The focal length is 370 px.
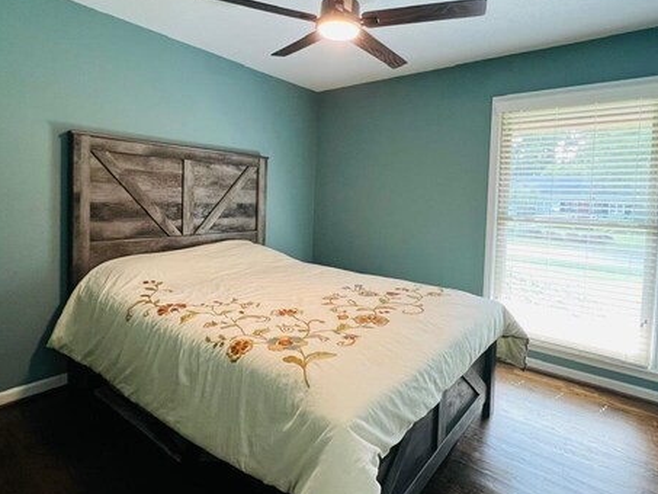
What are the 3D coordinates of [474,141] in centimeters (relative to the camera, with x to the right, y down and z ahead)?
(125, -93, 321)

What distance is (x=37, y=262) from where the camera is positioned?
92.6 inches

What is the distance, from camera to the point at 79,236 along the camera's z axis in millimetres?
2412

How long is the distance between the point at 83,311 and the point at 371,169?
2.76m

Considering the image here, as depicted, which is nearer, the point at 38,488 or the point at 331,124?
the point at 38,488

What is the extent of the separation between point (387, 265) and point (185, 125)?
2309 millimetres

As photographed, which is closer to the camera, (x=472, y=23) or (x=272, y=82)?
(x=472, y=23)

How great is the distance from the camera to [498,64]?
3024mm

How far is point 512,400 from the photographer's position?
2.68 meters

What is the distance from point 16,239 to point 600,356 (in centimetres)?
399

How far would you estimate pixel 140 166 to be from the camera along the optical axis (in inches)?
104

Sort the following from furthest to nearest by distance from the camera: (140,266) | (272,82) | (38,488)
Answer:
(272,82)
(140,266)
(38,488)

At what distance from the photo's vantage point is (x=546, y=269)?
303 centimetres

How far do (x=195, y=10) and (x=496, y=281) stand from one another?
10.2 ft

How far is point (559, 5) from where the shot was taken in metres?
2.18

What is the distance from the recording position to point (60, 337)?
2319 millimetres

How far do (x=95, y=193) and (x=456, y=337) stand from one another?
239 cm

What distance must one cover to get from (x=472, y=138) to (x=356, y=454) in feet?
9.22

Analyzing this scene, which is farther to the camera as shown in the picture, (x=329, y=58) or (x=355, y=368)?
(x=329, y=58)

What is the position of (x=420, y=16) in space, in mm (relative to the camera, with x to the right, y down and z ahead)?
(431, -1095, 1683)

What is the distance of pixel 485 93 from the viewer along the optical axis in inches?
122

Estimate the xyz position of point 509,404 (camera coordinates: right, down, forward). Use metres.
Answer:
(1.18, 1.02, 2.62)

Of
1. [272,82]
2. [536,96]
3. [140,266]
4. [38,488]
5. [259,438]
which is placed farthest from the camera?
[272,82]
